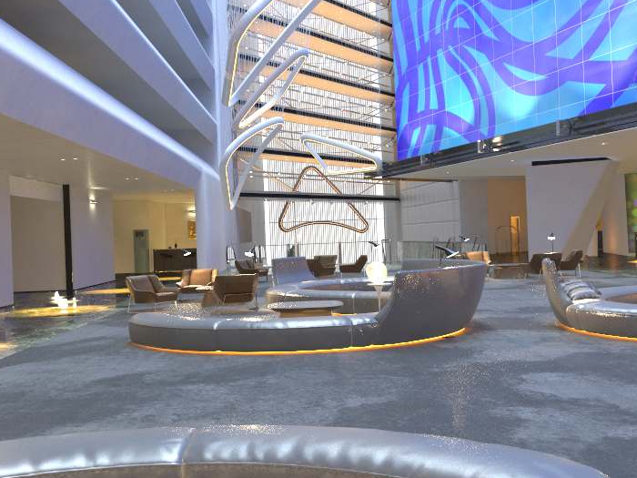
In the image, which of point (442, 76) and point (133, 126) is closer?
point (133, 126)

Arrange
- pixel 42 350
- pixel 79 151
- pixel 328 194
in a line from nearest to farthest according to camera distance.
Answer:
pixel 42 350 → pixel 79 151 → pixel 328 194

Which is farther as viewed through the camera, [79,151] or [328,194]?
[328,194]

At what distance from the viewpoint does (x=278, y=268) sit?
18404 millimetres

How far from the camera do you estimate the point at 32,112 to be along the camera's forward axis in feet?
41.9

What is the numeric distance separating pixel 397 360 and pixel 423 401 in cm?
235

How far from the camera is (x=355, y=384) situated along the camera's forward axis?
8.04 meters

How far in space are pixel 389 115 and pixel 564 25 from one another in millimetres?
31917

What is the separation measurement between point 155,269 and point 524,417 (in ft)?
110

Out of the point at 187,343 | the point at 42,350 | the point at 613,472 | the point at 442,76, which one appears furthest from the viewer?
the point at 442,76

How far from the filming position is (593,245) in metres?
37.5

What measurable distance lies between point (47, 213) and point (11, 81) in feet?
49.6

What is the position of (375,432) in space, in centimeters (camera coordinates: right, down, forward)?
(31, 105, 441)

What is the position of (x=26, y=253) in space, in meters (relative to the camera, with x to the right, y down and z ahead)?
(-9.47, 0.47, 25.98)

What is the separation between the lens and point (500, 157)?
3196 centimetres

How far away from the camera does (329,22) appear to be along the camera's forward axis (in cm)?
5259

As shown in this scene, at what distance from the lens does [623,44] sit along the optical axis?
24584 mm

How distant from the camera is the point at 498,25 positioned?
31373mm

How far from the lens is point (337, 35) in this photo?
175ft

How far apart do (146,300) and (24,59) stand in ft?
20.9

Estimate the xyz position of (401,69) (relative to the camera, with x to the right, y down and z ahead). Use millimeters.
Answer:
(4143, -8440, 40164)

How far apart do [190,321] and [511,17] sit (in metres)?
23.6

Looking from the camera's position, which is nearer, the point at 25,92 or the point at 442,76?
the point at 25,92
